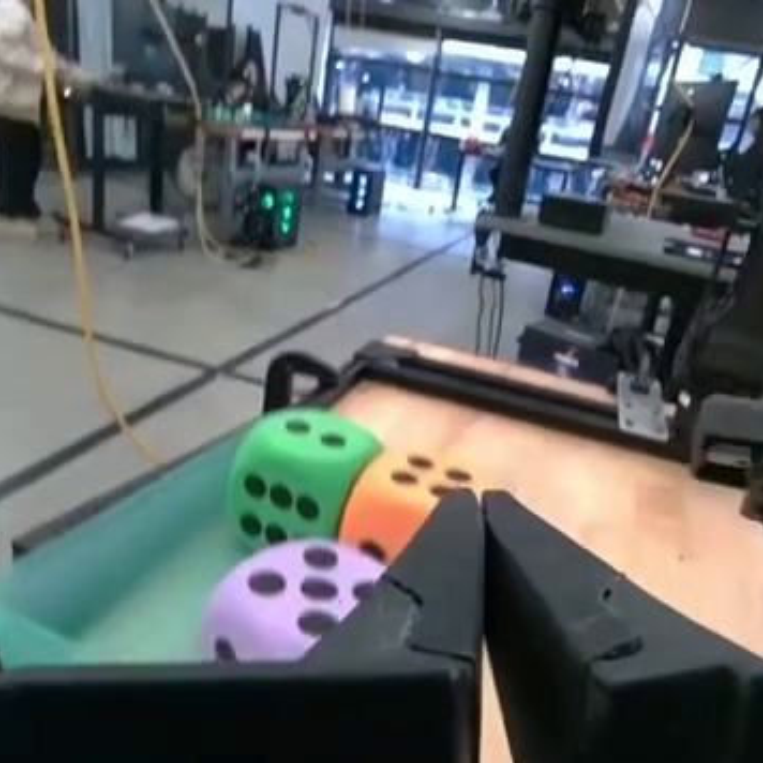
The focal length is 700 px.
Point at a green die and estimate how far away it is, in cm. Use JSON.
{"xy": [301, 483], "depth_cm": 41.0}
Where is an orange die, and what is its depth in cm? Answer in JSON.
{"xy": [406, 504], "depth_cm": 38.9}
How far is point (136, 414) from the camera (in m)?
2.360
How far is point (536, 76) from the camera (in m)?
1.080
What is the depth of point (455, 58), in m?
4.815
